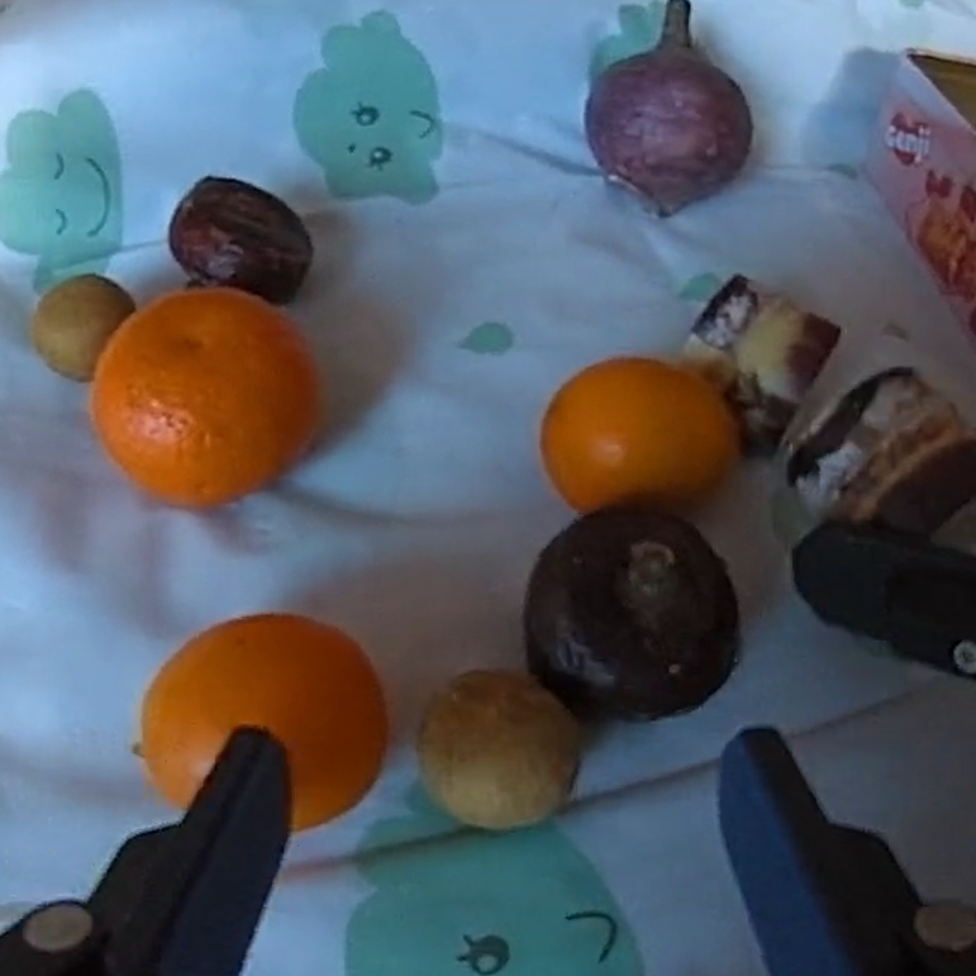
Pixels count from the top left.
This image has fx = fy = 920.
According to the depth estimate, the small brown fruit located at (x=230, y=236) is 206 mm from the camera.
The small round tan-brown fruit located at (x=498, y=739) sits 138 mm from the camera.
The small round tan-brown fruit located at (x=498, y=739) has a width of 26 mm.
